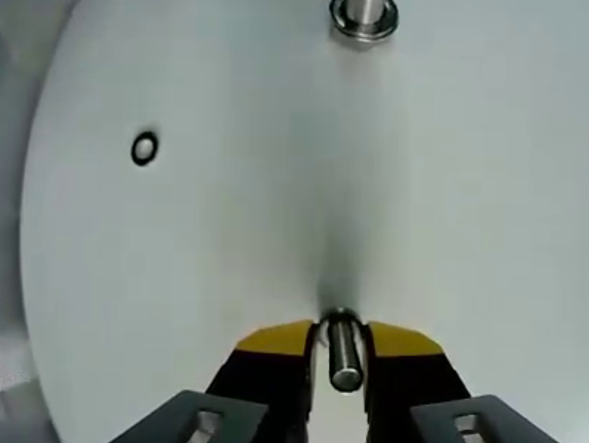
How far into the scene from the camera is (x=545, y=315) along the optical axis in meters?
0.122

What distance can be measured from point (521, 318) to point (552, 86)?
5.46 inches

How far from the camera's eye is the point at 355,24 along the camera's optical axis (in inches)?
5.05

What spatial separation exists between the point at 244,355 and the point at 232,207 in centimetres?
7.6

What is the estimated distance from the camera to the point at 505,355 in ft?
0.404

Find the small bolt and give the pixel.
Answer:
(347, 353)

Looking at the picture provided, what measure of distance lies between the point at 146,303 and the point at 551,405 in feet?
0.780

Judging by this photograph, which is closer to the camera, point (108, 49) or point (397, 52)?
point (397, 52)

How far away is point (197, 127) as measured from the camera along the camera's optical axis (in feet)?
0.489

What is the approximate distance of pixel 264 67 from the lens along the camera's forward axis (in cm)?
14.8

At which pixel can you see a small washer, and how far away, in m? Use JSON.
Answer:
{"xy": [146, 146], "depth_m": 0.151}

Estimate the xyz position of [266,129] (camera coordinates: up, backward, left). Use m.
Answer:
(0.044, -0.145, 0.014)

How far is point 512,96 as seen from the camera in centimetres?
13.1

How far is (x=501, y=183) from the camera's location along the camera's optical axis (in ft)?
0.426

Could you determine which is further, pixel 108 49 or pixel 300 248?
pixel 108 49

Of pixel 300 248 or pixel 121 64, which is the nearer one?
pixel 300 248

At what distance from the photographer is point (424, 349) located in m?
0.085

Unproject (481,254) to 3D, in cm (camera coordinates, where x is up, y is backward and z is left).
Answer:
(-1.8, -12.9, -8.8)

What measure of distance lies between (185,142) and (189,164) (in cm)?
1.2
